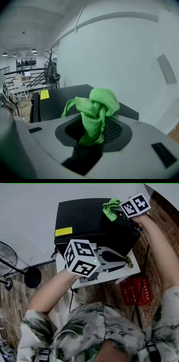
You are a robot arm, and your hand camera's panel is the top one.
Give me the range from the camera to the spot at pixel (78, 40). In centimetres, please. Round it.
Approximately 72 centimetres
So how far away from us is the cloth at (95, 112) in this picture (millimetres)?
Approximately 80 millimetres
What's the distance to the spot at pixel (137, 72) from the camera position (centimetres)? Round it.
Approximately 34 centimetres
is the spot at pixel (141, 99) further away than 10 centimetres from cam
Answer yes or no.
Yes
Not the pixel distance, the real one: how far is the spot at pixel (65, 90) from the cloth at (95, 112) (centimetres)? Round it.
Approximately 26 centimetres
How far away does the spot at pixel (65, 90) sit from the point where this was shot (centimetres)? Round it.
Approximately 29 centimetres
